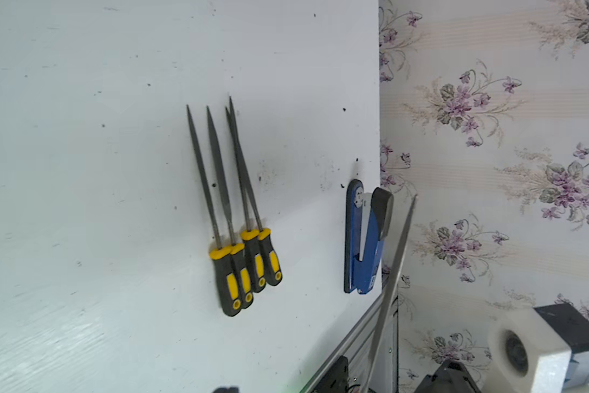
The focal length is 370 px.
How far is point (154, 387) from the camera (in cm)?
28.7
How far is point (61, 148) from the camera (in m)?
0.215
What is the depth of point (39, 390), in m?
0.220
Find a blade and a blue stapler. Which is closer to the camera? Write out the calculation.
Blade: pixel (188, 114), depth ≈ 28.5 cm
Blue stapler: pixel (369, 207), depth ≈ 52.3 cm
Compare the depths: 28.5 < 52.3
Closer: blade
